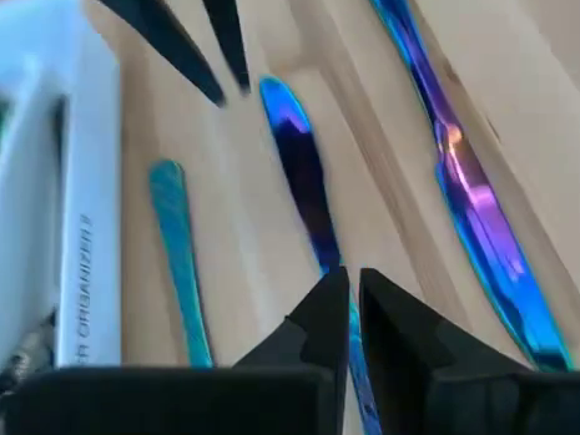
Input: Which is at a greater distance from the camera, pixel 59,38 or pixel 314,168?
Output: pixel 59,38
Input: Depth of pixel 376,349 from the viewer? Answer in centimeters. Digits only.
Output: 8.5
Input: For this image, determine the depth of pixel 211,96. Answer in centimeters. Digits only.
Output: 16.2
